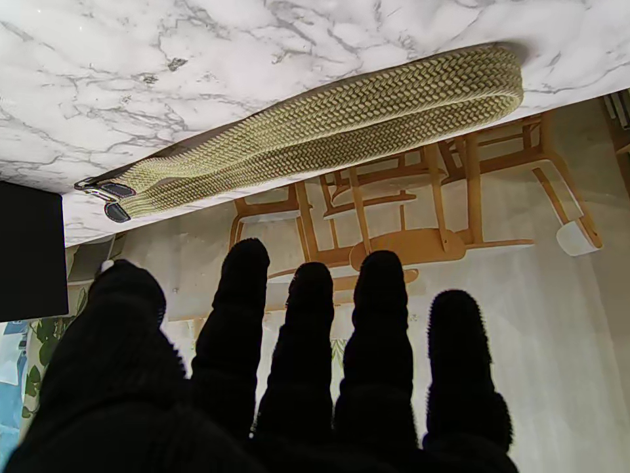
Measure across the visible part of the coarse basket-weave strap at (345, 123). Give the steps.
Actual span ≈ 40.4 cm
Opposite edges: (96, 193), (519, 75)
Span in the image = √((519 - 96)² + (193 - 75)²) = 439 px
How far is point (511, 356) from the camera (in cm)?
50.9
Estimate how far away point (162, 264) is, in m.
0.76
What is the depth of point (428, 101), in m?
0.25
